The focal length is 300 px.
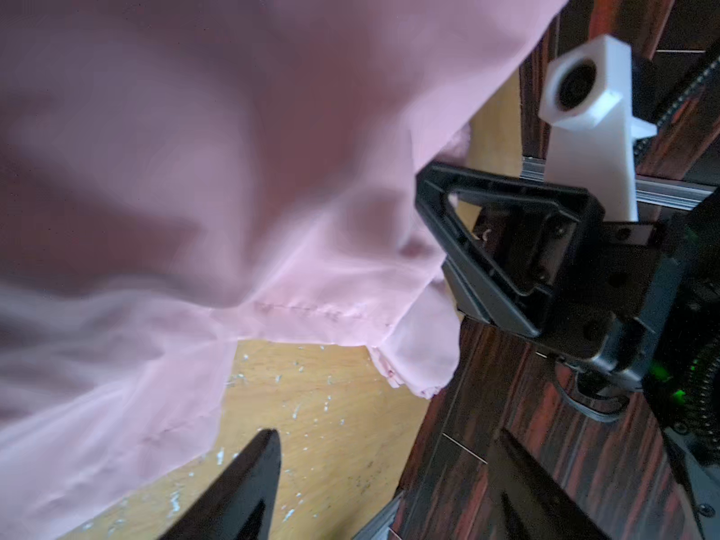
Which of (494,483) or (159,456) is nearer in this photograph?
(494,483)

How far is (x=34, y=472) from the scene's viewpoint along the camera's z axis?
10.6 centimetres

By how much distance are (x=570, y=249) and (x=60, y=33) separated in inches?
6.79

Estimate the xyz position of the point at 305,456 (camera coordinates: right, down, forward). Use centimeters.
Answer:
(-4.9, 16.2, 28.2)

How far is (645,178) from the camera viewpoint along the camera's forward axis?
53.9 cm

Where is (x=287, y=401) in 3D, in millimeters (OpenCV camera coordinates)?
(-55, 95, 237)

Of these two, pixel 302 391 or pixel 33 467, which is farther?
pixel 302 391

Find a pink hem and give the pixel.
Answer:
(309, 311)

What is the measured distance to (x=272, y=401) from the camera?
8.77 inches

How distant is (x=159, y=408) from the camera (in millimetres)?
134

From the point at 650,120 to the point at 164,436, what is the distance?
26.9 centimetres

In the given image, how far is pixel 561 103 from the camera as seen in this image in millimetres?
154

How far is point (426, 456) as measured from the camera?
0.626 m

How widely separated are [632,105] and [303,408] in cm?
28.1

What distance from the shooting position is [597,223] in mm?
128

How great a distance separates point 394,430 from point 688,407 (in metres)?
0.385

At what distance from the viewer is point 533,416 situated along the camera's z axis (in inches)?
21.80

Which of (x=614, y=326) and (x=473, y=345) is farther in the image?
(x=473, y=345)
